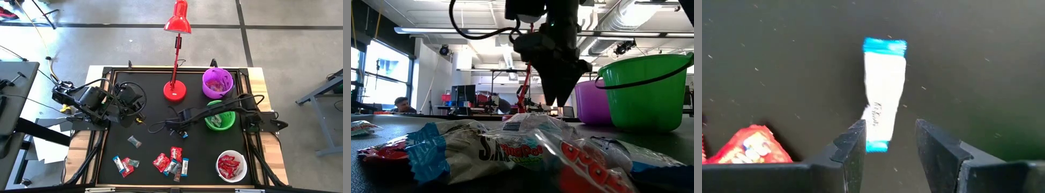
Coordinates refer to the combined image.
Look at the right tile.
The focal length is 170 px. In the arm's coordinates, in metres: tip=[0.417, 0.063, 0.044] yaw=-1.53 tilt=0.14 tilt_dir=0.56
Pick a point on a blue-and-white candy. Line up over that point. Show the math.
Blue-and-white candy: pixel (884, 91)
Where the gripper would land: (893, 110)
Gap right in the image ≈ -0.007 m
Gap up in the image ≈ 0.016 m
Image right, in the arm's axes = (cos(yaw), sin(yaw)) = (cos(-1.53), sin(-1.53)) = (0.041, -0.999)
Image up, in the arm's axes = (-sin(yaw), cos(yaw)) = (0.999, 0.041)
Move = gap right * image right + gap up * image up = -0.007 * (0.041, -0.999) + 0.016 * (0.999, 0.041) = (0.016, 0.008) m
New position = tip + move = (0.417, 0.063) + (0.016, 0.008) = (0.433, 0.071) m
Distance to move = sqrt(0.016^2 + 0.008^2) = 0.018 m
Lined up before the move (within 0.02 m)? 0.018 < 0.02, so yes
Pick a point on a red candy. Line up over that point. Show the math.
Red candy: pixel (749, 145)
Where the gripper would land: (893, 110)
Gap right in the image ≈ -0.129 m
Gap up in the image ≈ -0.036 m
Image right, in the arm's axes = (cos(yaw), sin(yaw)) = (cos(-1.53), sin(-1.53)) = (0.041, -0.999)
Image up, in the arm's axes = (-sin(yaw), cos(yaw)) = (0.999, 0.041)
Move = gap right * image right + gap up * image up = -0.129 * (0.041, -0.999) + (-0.036) * (0.999, 0.041) = (-0.041, 0.127) m
New position = tip + move = (0.417, 0.063) + (-0.041, 0.127) = (0.376, 0.190) m
Distance to move = sqrt((-0.041)^2 + 0.127^2) = 0.133 m
Lined up before the move (within 0.02 m)? 0.133 >= 0.02, so no
